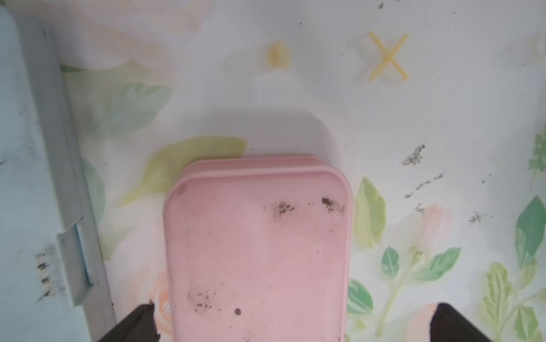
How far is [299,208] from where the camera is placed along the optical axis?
130 millimetres

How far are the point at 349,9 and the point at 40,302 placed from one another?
18.5 centimetres

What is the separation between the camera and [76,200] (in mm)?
133

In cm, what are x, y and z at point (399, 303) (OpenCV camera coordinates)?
(8.7, 8.5, 19.1)

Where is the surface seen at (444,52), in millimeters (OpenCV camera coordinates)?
(100, -65, 155)

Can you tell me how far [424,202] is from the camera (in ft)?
0.578

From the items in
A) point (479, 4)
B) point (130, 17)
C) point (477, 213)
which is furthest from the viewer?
point (477, 213)

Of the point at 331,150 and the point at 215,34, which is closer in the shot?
the point at 215,34

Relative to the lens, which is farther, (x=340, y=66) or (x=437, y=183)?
(x=437, y=183)

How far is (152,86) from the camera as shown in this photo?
13.7cm

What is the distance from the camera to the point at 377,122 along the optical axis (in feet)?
0.519

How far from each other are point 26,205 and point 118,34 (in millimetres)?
74

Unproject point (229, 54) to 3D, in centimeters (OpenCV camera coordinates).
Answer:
(-2.0, -5.3, 13.8)

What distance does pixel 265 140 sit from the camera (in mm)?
151

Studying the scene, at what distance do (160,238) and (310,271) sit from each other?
79mm

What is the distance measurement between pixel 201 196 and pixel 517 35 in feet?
0.670

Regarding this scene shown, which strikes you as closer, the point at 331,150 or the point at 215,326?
the point at 215,326

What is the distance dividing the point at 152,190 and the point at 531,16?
0.786 ft

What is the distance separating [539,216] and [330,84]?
0.620 ft

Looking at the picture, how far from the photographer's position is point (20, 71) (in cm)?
10.7

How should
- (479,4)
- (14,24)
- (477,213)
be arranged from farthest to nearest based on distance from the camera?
(477,213) → (479,4) → (14,24)

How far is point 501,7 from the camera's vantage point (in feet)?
0.507

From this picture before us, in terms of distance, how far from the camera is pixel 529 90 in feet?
0.559
